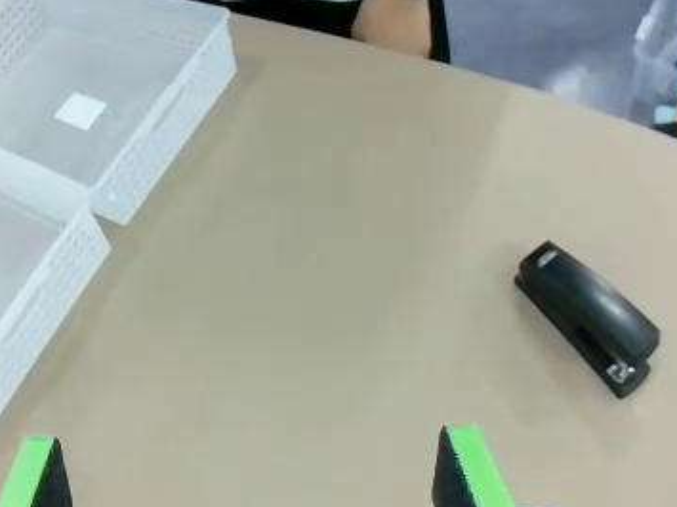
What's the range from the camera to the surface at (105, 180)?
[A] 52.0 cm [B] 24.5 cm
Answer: A
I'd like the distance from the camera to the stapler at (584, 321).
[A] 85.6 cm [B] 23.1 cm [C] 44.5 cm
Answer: C
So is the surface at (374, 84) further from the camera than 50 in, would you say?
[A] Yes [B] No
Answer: B
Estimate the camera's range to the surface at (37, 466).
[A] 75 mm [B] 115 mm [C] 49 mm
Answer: B
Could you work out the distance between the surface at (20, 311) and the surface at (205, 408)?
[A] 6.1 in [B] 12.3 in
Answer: A
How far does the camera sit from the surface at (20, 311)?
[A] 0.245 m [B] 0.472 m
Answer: B
